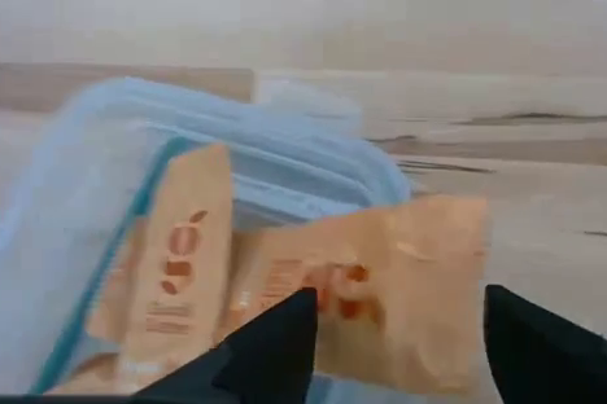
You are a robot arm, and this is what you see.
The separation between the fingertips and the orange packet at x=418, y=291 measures 1.2 cm.
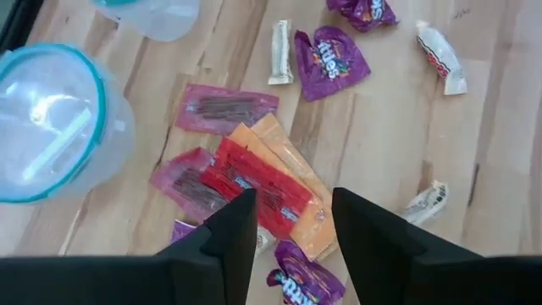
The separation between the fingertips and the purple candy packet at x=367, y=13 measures 25.9 cm.
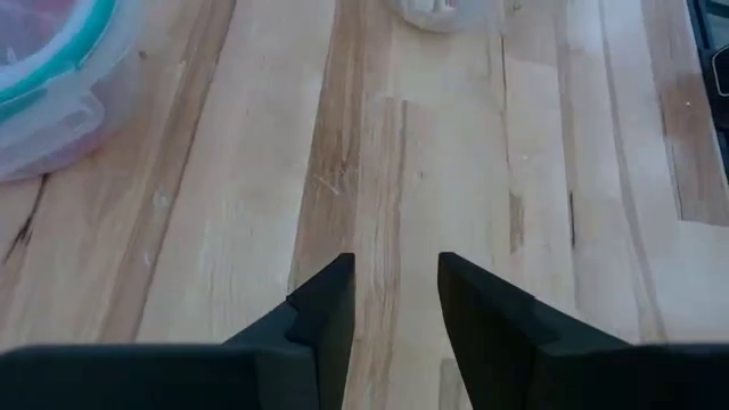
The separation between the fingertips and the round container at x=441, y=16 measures 25.3 cm.
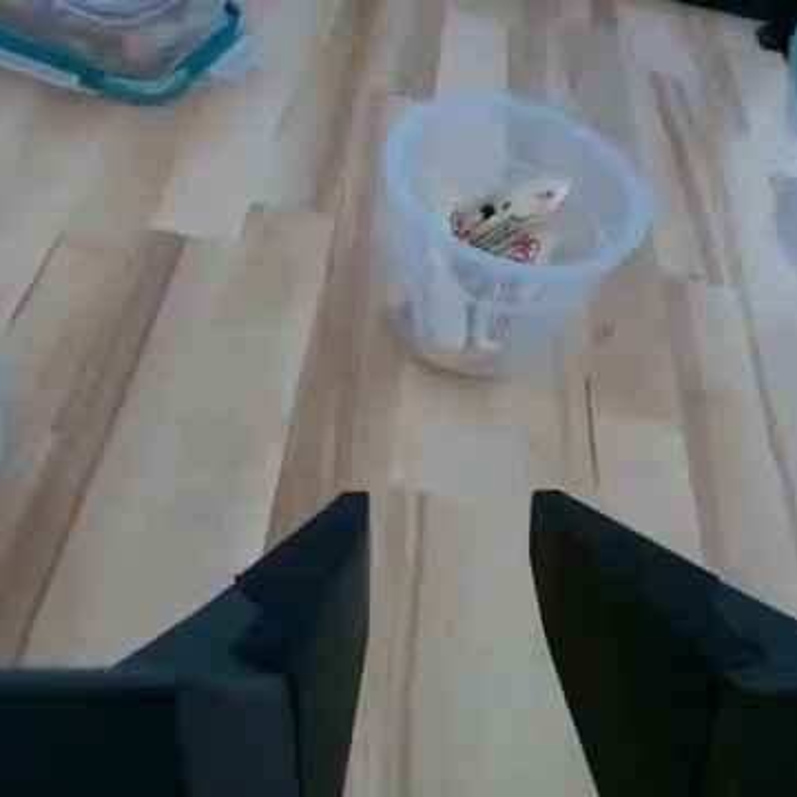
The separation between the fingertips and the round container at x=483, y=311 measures 20.3 cm.
